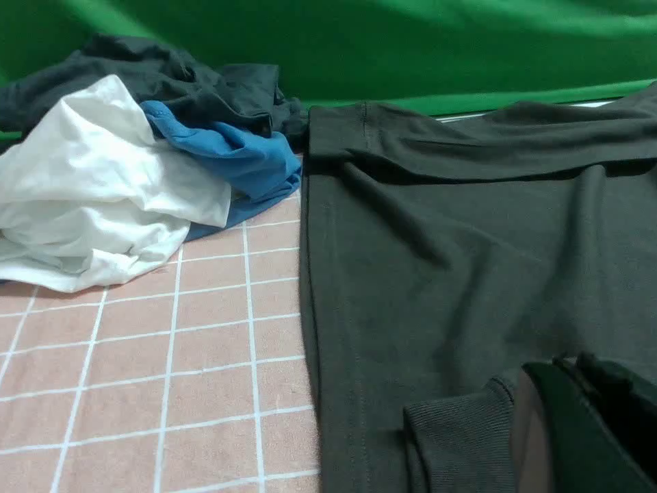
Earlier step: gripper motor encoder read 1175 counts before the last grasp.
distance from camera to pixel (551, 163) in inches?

21.2

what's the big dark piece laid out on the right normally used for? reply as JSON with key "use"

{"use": "wearing as clothing"}

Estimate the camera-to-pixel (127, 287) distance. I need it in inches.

16.8

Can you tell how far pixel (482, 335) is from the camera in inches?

14.4

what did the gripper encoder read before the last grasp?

It read 1175 counts before the last grasp.

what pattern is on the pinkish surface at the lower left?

white grid lines

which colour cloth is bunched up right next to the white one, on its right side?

the blue one

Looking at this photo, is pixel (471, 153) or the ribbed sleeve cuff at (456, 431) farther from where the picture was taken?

pixel (471, 153)

